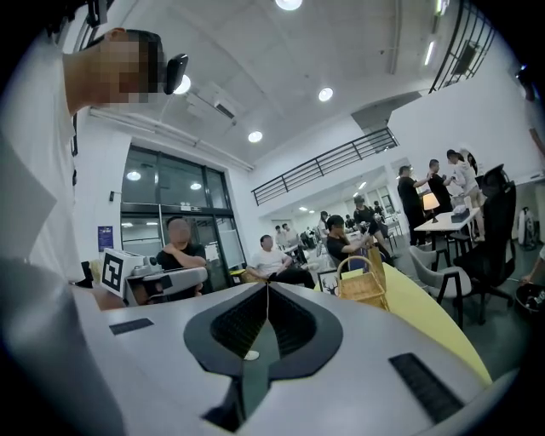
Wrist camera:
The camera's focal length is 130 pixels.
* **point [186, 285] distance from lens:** 0.17 m
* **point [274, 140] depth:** 4.73 m
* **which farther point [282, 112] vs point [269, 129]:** Point [269, 129]
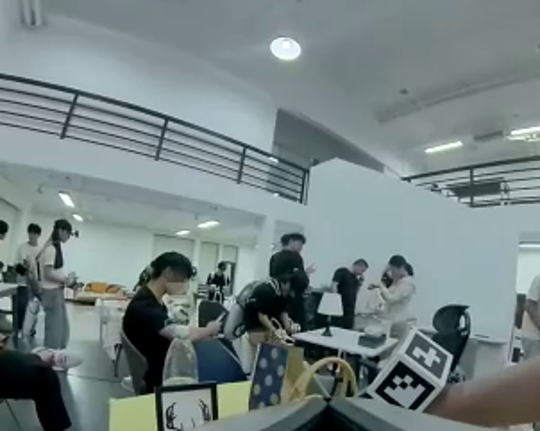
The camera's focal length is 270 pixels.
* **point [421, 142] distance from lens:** 6.89 m
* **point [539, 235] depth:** 3.12 m
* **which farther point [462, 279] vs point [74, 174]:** Point [74, 174]
